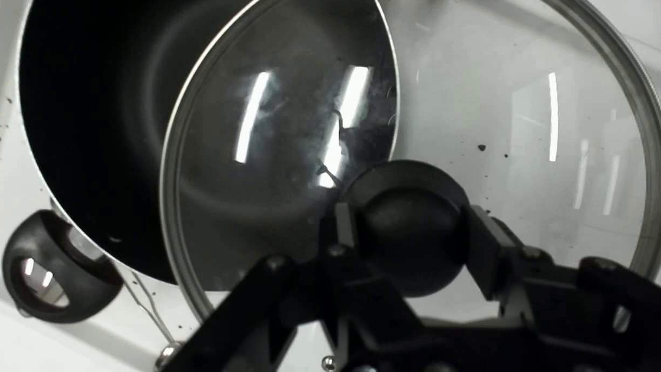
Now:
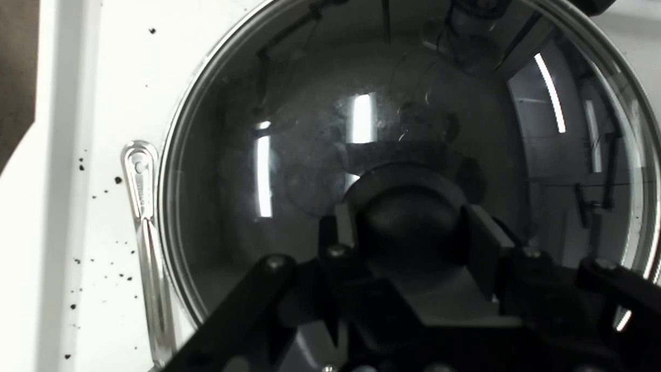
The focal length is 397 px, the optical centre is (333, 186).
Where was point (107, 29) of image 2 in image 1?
out of view
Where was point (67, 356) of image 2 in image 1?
out of view
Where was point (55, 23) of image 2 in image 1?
out of view
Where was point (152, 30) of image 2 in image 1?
out of view
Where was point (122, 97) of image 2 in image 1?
out of view
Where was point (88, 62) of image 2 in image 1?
out of view
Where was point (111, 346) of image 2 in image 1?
[22, 184]
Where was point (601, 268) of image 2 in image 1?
on the gripper
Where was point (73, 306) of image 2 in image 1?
out of view
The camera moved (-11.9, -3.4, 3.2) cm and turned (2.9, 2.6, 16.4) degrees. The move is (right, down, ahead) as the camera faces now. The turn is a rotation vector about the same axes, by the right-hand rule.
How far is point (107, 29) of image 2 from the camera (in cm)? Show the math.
In image 1: out of view, so can't triangulate
Depth ~ 32.2 cm
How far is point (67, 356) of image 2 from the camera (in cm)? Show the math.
In image 1: out of view, so can't triangulate
Depth ~ 35.6 cm
